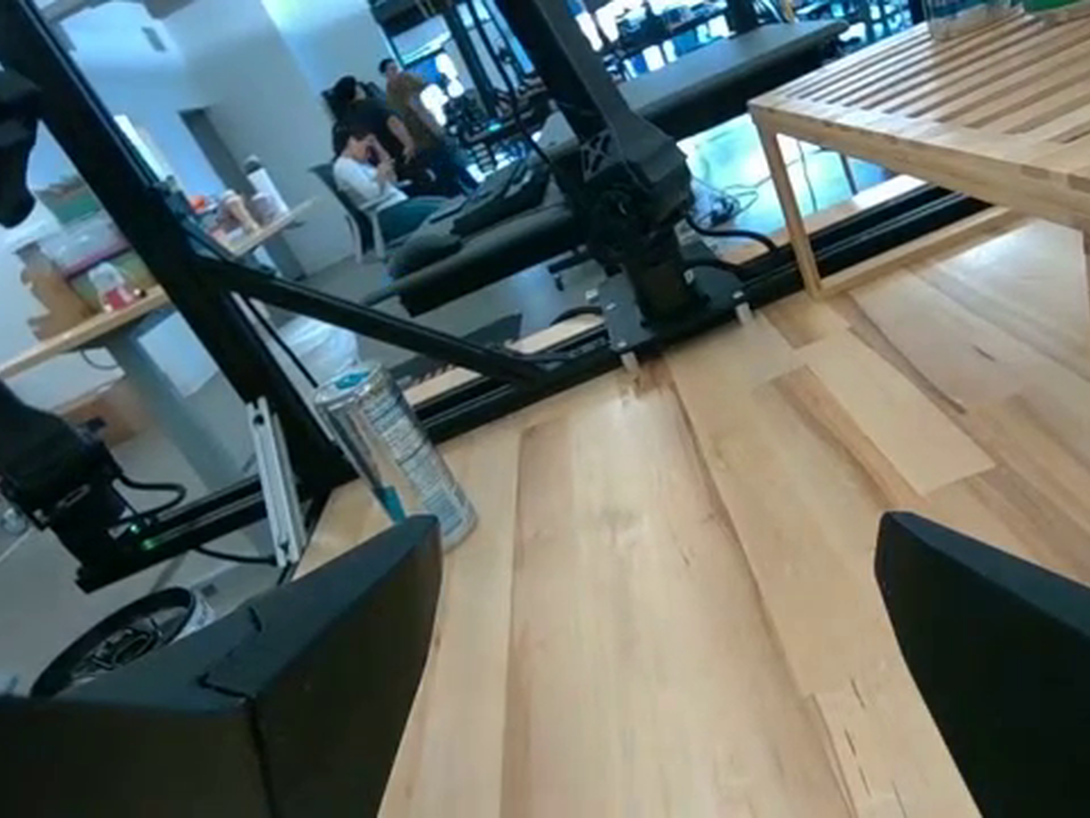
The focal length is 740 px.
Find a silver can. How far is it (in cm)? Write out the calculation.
Pixel: (364, 410)
Edges: (366, 478), (427, 439)
Span in pixels = √((427 - 366)² + (478 - 439)²) = 72 px
Real span ≈ 4.7 cm
Distance = focal length · real span / span in pixels = 740 · 4.7 / 72 = 48.3 cm
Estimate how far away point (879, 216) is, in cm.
65.7
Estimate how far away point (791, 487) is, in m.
0.42
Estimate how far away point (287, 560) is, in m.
0.60
